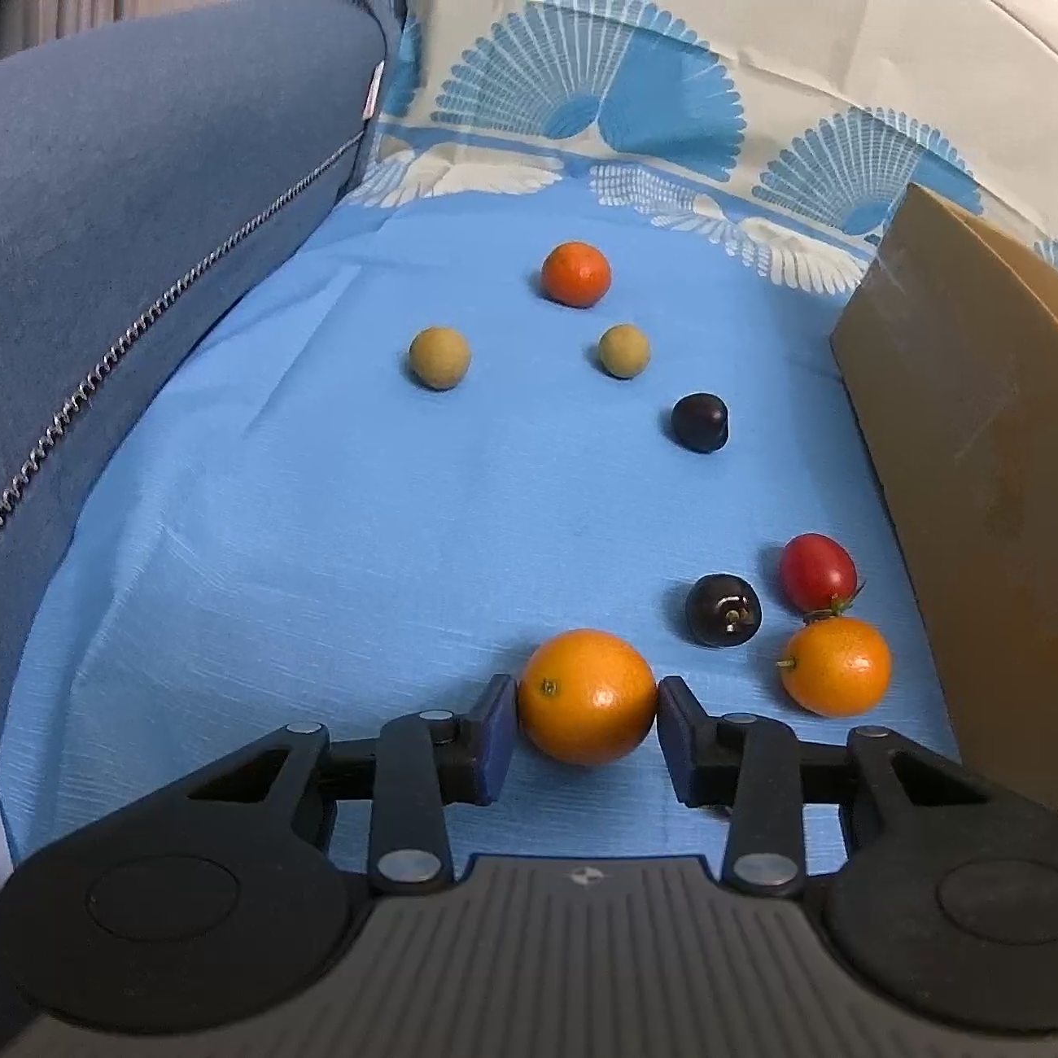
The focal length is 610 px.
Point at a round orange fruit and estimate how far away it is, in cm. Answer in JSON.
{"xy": [588, 697], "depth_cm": 14.0}
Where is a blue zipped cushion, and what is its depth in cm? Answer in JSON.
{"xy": [120, 286], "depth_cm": 17.2}
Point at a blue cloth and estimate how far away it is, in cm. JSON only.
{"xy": [324, 530], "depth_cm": 20.0}
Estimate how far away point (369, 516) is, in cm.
20.9
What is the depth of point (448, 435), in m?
0.243
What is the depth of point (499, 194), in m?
0.396
